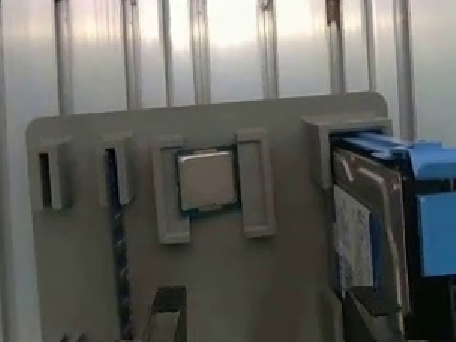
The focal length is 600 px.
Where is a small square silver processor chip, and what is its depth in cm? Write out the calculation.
Position in the image: (206, 170)
Edges: (205, 151), (210, 209)
Size in pixels = √((210 − 205)² + (209 − 151)²) = 58 px
Actual size ≈ 3.3 cm
Depth = focal length × actual size ÷ size in pixels = 600 × 3.3 ÷ 58 = 34.1 cm
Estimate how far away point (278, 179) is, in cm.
33.9
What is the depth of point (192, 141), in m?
0.34
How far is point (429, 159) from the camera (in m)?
0.19
